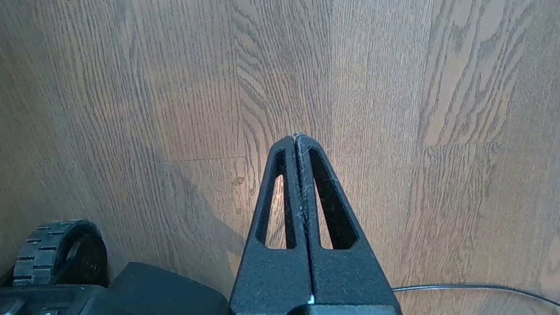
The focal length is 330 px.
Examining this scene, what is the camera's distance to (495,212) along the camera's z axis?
0.52 metres

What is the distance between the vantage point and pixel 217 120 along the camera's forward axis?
0.46 m

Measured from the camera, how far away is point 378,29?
411mm

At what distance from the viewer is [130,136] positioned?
46.4 cm

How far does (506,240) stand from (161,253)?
576 millimetres

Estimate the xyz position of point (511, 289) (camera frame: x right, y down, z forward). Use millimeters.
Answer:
(409, 234, 584)

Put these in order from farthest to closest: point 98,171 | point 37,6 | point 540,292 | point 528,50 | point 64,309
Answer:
point 540,292, point 98,171, point 528,50, point 37,6, point 64,309

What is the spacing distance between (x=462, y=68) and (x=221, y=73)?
317mm

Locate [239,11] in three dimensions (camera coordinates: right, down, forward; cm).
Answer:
(-5.0, -18.0, 40.1)

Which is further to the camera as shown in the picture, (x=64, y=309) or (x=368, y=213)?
(x=368, y=213)

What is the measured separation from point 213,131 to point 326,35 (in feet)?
0.66

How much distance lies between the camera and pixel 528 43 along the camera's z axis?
1.393ft

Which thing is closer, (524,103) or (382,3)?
(382,3)

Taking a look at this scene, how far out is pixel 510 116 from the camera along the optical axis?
46.1cm

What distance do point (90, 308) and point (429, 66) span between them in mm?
495

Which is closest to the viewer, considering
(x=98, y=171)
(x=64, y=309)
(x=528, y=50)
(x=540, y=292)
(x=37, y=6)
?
(x=64, y=309)

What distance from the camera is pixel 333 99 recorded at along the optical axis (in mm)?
444

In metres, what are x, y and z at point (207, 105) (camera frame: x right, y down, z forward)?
(-0.101, -0.071, 0.447)

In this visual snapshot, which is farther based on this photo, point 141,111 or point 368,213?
point 368,213

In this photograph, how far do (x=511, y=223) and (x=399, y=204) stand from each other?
19.2cm

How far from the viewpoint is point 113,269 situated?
558 mm

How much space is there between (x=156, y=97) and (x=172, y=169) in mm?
110

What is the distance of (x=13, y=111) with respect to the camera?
446mm
